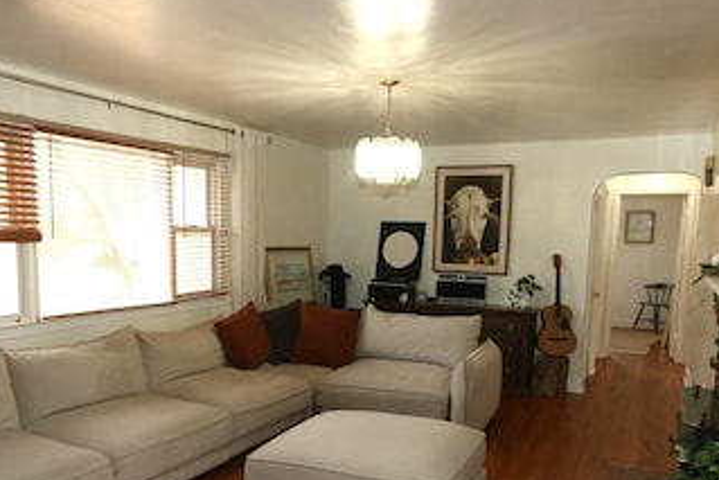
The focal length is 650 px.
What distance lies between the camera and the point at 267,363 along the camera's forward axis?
15.6 ft

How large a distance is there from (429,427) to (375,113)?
8.01 feet

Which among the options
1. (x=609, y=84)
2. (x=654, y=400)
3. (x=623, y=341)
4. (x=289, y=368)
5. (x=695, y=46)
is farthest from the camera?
(x=623, y=341)

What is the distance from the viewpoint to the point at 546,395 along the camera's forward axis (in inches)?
223

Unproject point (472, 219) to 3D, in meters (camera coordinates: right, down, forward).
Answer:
(1.05, -0.16, 6.22)

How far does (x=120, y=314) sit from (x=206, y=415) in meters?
1.14

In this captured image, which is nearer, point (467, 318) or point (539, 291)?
point (467, 318)

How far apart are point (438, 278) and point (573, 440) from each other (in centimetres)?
229

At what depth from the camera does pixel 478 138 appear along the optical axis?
5908 mm

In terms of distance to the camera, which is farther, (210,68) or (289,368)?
(289,368)

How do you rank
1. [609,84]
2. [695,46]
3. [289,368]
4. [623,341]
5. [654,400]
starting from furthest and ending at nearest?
1. [623,341]
2. [654,400]
3. [289,368]
4. [609,84]
5. [695,46]

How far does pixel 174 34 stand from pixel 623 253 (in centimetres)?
863

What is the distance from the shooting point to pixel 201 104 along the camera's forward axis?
4.54 m

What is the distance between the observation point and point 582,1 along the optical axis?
2.53 meters

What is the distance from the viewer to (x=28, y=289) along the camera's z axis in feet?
11.9

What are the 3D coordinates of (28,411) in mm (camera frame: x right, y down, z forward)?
(-1671, 868, 3150)

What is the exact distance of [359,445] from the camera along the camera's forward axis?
9.53ft

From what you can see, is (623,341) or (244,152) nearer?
(244,152)

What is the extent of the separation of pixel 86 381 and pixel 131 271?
1116 mm

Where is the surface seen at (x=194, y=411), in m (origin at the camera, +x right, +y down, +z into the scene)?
(-0.91, 0.96, 3.49)

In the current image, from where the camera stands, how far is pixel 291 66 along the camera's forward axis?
3469 millimetres

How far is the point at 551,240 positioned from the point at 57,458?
14.9 ft

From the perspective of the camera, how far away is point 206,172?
508 centimetres
